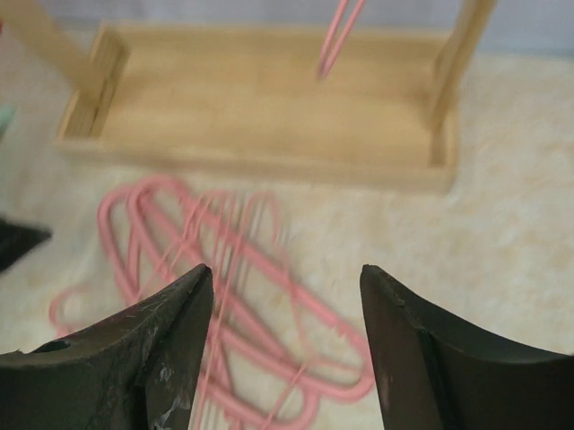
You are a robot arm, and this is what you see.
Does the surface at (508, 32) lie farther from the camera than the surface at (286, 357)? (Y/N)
Y

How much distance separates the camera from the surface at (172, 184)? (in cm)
~57.2 cm

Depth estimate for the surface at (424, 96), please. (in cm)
~57.1 cm

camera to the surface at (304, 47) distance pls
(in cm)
~60.9 cm

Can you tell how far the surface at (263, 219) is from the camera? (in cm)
~54.2 cm

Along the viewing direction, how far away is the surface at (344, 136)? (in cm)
~56.5 cm

